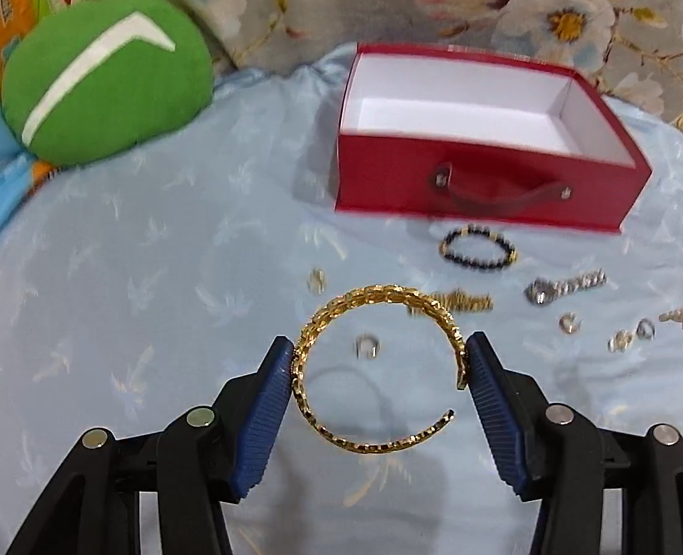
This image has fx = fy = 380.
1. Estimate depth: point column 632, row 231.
Around 35.4 cm.
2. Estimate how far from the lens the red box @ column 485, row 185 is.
Around 33.2 cm.
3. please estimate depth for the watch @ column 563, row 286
Around 30.2 cm.
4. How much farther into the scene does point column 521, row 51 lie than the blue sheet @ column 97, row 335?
Around 24.0 cm.
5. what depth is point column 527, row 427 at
Around 7.3 cm.
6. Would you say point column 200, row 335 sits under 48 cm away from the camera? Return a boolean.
True
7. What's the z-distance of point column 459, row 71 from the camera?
Around 46.1 cm.
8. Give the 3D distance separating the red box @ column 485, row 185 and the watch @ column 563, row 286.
Around 11.9 cm.
